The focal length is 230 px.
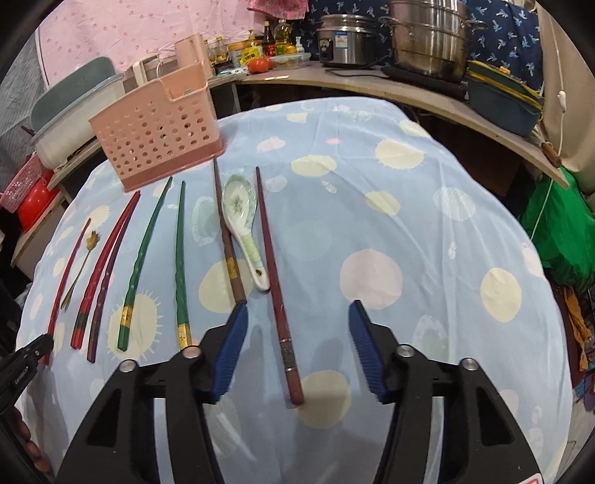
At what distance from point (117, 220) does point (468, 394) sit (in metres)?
0.36

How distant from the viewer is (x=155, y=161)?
269 mm

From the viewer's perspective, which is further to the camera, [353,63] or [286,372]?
[353,63]

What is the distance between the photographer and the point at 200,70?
0.23 m

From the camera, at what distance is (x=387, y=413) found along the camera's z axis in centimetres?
9.7

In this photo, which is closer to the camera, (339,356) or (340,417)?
(340,417)

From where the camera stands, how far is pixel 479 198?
0.604ft

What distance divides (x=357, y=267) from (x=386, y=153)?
0.17 meters

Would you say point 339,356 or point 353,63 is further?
point 353,63

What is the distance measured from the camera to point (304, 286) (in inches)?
6.16

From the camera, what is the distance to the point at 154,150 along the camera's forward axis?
25.8cm

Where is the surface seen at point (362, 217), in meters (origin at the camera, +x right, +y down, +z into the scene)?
(0.054, -0.028, 0.189)

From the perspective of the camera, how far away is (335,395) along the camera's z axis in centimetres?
10.9

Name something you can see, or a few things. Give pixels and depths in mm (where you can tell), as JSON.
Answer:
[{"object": "white ceramic spoon", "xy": [242, 220], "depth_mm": 195}, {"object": "rice cooker", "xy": [345, 40]}, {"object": "dark red chopstick", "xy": [271, 260], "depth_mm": 170}]

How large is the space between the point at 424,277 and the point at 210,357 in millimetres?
144

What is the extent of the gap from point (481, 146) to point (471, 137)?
3.8 centimetres

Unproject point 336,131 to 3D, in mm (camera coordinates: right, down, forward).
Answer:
(54, -170, 295)

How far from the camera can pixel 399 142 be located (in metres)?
0.26
